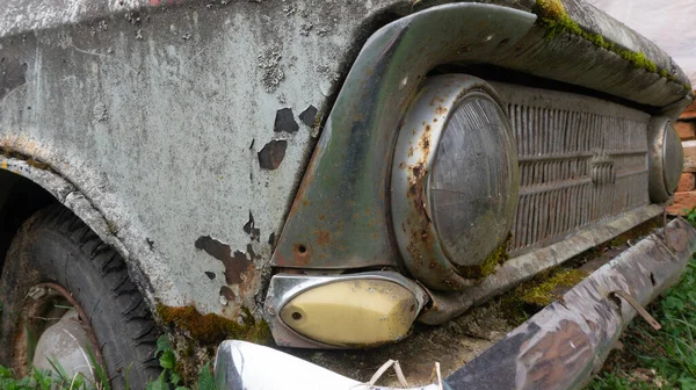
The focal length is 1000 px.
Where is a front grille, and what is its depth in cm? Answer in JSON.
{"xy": [573, 163], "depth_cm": 143.1}
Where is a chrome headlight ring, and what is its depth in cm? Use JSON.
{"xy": [454, 181], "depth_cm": 96.8}
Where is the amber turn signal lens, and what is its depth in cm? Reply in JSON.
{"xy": [353, 312], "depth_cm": 93.2}
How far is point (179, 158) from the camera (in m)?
1.06
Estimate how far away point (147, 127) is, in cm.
107.8
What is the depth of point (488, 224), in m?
1.02
